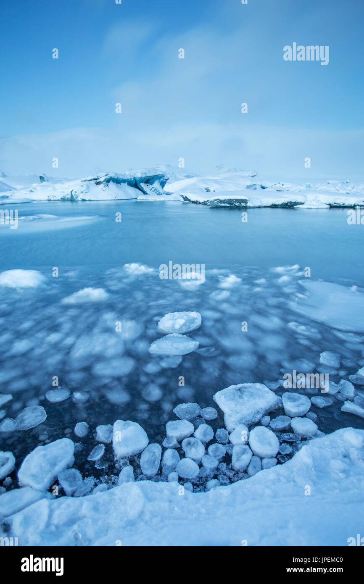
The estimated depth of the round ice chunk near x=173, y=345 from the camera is 2.98 meters.
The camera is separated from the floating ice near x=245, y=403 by 2.26 meters.
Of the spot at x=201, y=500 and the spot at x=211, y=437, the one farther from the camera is the spot at x=211, y=437.
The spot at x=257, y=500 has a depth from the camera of 1.71 meters.
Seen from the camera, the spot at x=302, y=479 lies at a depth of 1.80 meters.
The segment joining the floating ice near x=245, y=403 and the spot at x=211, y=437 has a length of 0.37 meters.
